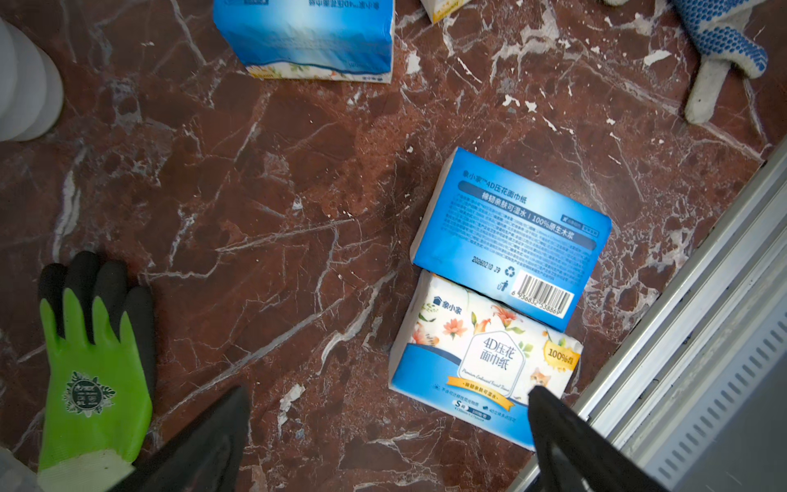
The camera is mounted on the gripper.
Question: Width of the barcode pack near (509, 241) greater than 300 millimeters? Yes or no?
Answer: No

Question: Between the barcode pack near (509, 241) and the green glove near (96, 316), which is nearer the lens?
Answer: The barcode pack

